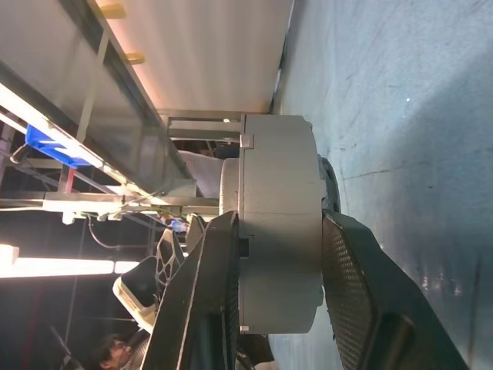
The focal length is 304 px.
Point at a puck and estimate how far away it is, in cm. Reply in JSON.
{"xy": [278, 170], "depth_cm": 9.6}
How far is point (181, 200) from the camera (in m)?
0.969
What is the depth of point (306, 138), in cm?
10.4
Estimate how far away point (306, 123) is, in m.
0.110
